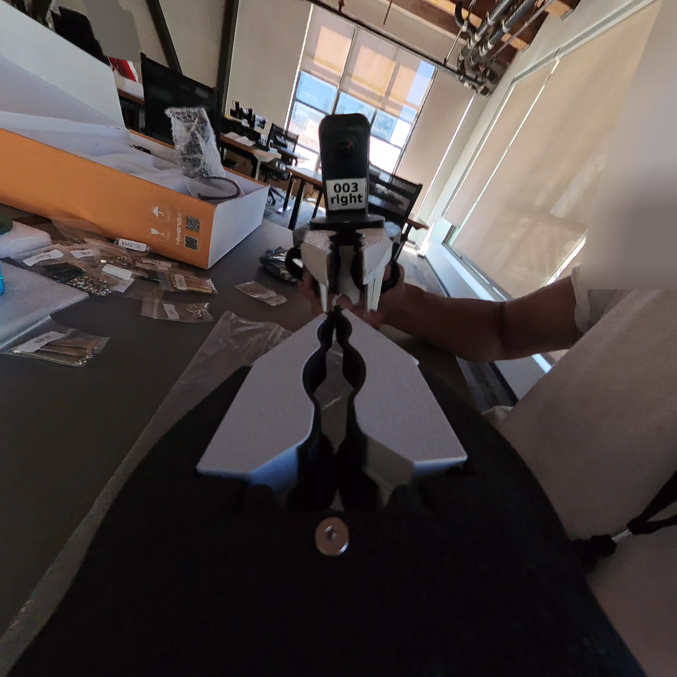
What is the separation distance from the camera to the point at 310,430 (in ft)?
0.24

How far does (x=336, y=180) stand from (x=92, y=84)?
61.8 centimetres

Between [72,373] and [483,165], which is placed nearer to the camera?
[72,373]

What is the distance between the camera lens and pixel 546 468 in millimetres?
284

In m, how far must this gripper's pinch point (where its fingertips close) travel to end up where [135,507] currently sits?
0.12

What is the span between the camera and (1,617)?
111 mm

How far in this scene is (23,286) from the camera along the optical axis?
0.802 ft

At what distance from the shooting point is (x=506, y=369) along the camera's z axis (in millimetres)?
2206

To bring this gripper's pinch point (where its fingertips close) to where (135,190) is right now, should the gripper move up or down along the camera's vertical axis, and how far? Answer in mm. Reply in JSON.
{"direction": "up", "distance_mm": 159}

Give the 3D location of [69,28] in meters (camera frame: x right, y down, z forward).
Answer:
(-2.618, -3.016, 2.766)

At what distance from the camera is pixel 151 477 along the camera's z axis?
6.2 centimetres

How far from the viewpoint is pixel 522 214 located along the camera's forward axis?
2.88 metres

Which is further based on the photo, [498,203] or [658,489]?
[498,203]

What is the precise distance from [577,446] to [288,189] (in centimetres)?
436.1

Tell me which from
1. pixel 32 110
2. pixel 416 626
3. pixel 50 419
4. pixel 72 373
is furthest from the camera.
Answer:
pixel 32 110

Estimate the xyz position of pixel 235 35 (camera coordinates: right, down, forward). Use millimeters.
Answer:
(-1714, -5054, 4737)

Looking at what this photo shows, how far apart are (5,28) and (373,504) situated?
36.45 inches

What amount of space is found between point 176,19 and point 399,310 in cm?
717.2

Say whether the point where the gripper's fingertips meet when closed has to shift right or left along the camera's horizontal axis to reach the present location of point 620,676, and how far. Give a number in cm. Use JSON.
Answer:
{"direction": "right", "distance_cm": 3.8}

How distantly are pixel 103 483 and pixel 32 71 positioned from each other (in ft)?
2.61

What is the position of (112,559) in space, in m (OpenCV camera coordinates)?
(-0.040, 0.039, 0.050)

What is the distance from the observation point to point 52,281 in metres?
0.26

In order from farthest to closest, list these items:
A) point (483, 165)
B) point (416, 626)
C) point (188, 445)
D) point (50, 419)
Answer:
point (483, 165), point (50, 419), point (188, 445), point (416, 626)

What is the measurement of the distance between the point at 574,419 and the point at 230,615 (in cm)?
34.2

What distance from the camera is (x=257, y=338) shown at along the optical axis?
0.31m

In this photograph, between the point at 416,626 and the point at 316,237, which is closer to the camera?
the point at 416,626

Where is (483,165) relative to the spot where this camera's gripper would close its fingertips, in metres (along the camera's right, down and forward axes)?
(2.181, -2.597, 4.127)
